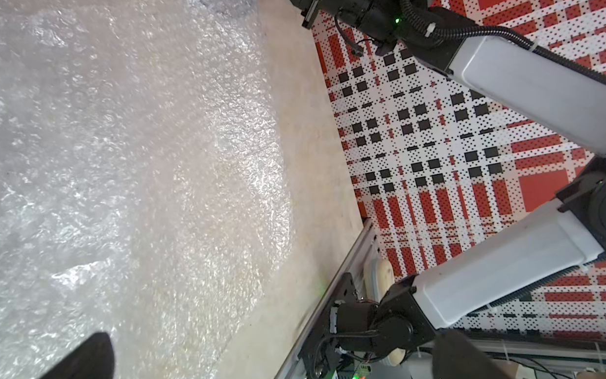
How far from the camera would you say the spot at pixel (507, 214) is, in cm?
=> 69.0 centimeters
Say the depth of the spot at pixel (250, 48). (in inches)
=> 18.0 inches
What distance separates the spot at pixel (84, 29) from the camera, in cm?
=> 23.9 centimeters
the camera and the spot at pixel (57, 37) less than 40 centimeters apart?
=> Yes
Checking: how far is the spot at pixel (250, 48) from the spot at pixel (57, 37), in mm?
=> 273 millimeters
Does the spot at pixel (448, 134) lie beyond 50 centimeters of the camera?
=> Yes
